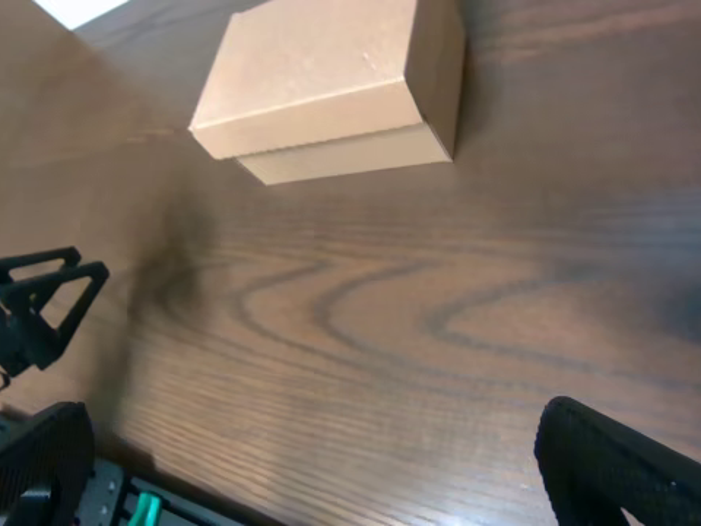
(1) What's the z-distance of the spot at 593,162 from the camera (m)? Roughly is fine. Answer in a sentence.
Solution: The depth of the spot at 593,162 is 0.33 m.
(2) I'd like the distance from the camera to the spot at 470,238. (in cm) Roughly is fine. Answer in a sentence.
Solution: The spot at 470,238 has a depth from the camera of 35 cm.
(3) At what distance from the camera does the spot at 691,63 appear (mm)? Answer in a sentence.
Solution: Measured from the camera, the spot at 691,63 is 328 mm away.
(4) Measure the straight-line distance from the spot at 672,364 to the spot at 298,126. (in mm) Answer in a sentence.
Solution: The actual distance between the spot at 672,364 and the spot at 298,126 is close to 280 mm.
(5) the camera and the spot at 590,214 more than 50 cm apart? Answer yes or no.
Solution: no
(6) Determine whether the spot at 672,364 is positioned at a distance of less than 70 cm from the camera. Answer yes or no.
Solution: yes
